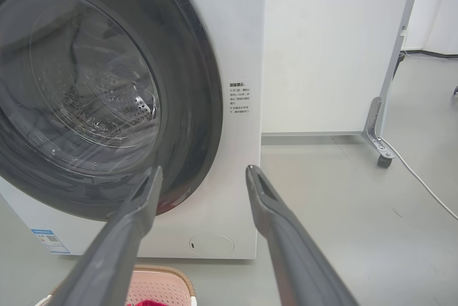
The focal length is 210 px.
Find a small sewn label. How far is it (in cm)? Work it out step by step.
Pixel: (240, 93)
Opposite edges: (239, 81), (240, 114)
Size in the image = √((240 - 239)² + (114 - 81)²) = 33 px
Real size ≈ 4.8 cm
Depth = focal length × real size / size in the image = 210 × 4.8 / 33 = 30.5 cm
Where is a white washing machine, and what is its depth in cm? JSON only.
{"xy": [98, 85], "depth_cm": 36.9}
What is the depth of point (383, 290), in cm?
46.2
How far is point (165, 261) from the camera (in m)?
0.592
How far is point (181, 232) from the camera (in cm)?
50.6
